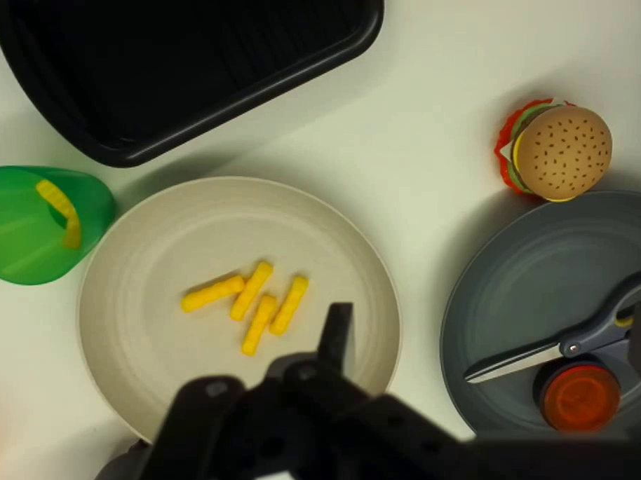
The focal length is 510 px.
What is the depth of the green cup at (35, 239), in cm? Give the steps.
True size ≈ 7.9 cm
Edges: (35, 166), (35, 284)
Size in pixels = 284 - 166 = 118 px
Distance from the camera = focal length × true size / size in pixels = 510 × 7.9 / 118 = 34.1 cm
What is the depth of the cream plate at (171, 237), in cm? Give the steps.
True size ≈ 23.8 cm
Edges: (78, 329), (385, 267)
Size in pixels = √((385 - 78)² + (329 - 267)²) = 313 px
Distance from the camera = focal length × true size / size in pixels = 510 × 23.8 / 313 = 38.8 cm
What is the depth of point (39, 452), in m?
0.458
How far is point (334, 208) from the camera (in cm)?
41.6
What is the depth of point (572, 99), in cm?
40.2
